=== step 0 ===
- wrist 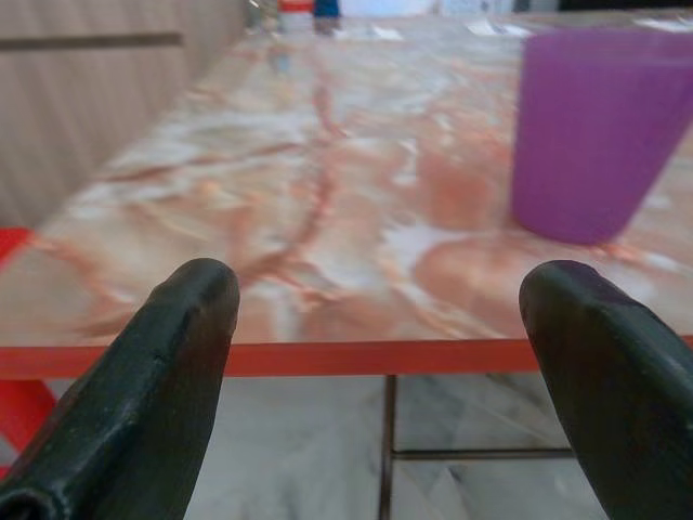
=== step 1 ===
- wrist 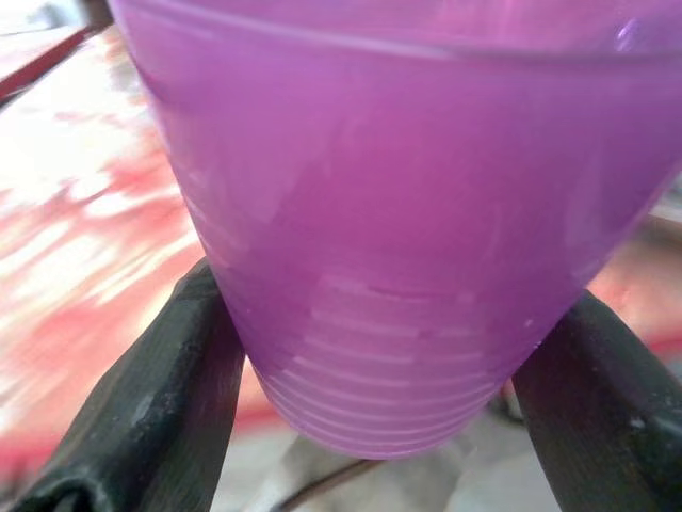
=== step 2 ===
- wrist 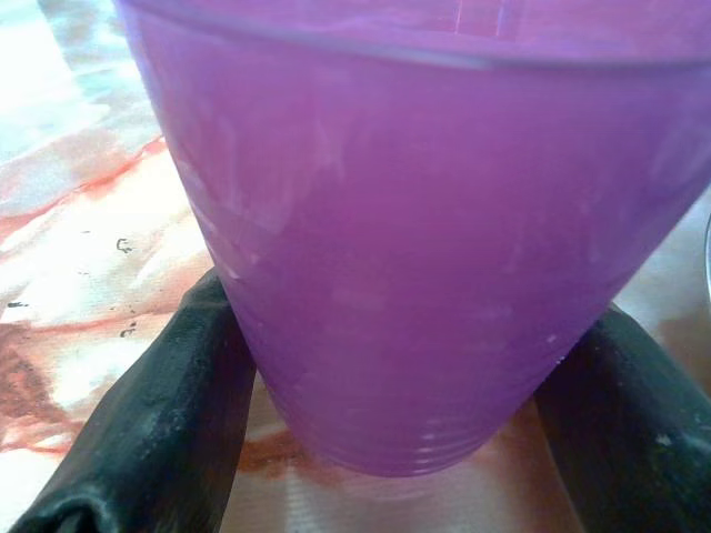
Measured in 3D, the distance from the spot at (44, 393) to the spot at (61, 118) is fifteen centimetres.
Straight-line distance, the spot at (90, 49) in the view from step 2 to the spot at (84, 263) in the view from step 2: nineteen centimetres.
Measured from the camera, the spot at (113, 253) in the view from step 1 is twenty-three centimetres away.
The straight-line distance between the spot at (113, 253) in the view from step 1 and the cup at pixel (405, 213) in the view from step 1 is twenty-two centimetres.
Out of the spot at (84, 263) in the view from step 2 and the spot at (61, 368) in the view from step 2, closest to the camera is the spot at (61, 368) in the view from step 2.
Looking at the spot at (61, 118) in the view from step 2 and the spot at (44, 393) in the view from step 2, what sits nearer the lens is the spot at (44, 393) in the view from step 2.
